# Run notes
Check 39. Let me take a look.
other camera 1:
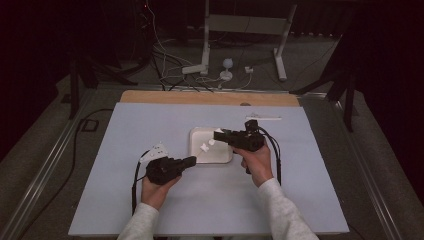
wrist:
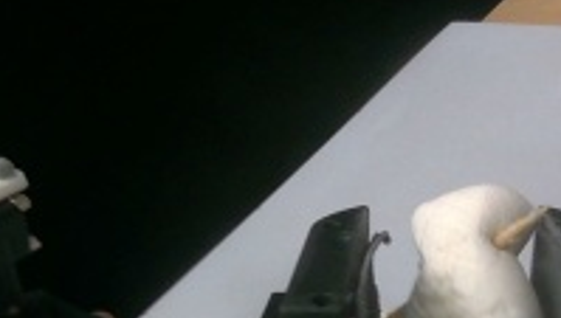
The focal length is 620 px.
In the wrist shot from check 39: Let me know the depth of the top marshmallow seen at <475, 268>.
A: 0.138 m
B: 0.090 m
B: 0.090 m

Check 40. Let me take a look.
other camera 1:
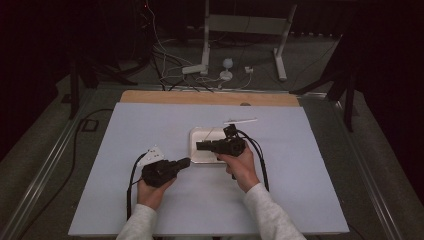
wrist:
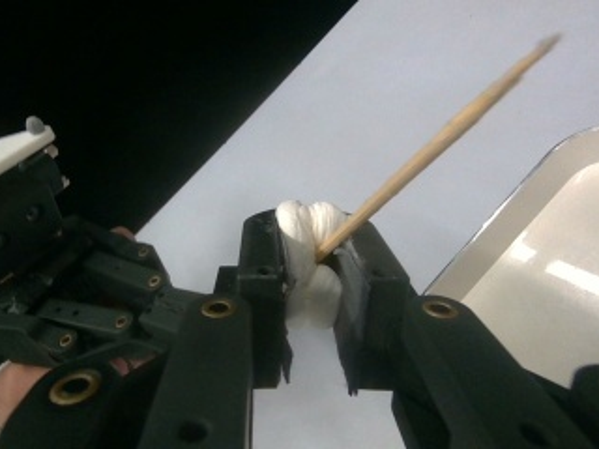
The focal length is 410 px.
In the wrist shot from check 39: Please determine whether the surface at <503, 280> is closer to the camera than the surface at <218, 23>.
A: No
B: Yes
B: Yes

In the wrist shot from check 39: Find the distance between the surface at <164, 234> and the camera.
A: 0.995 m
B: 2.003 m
A: 0.995 m

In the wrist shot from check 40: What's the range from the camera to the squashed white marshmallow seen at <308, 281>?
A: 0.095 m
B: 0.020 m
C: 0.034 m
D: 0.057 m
A: 0.095 m

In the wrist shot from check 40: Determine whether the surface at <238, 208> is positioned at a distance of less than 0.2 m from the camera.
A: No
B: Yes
A: No

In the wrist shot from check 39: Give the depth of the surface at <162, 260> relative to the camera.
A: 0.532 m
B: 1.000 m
B: 1.000 m

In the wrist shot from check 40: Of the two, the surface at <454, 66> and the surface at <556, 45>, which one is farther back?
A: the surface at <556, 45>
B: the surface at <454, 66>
B: the surface at <454, 66>

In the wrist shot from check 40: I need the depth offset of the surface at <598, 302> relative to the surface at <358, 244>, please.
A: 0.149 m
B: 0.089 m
B: 0.089 m

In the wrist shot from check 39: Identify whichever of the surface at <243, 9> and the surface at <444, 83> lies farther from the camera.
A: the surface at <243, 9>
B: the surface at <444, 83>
A: the surface at <243, 9>

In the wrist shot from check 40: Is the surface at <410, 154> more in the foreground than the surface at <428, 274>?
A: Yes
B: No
B: No

